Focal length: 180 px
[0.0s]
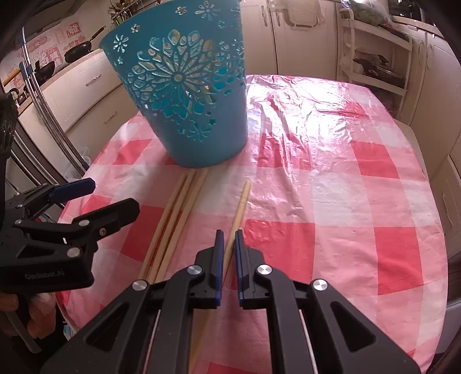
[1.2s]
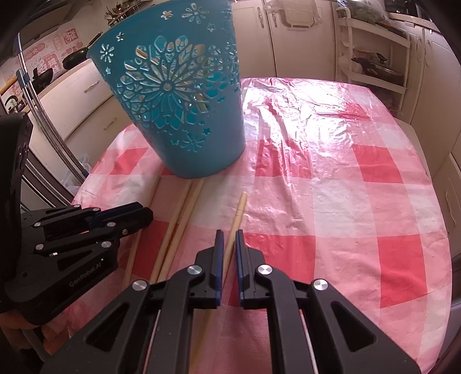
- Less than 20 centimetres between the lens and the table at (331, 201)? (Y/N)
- Y.
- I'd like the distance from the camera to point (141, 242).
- Roughly 14.4 centimetres.
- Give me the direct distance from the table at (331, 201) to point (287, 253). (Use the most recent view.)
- Roughly 5.8 centimetres.
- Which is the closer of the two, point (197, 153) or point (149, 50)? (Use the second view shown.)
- Point (149, 50).
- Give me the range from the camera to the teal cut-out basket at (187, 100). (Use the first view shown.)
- Roughly 12.0 centimetres.
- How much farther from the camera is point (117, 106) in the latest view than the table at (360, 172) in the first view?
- 88.3 centimetres.
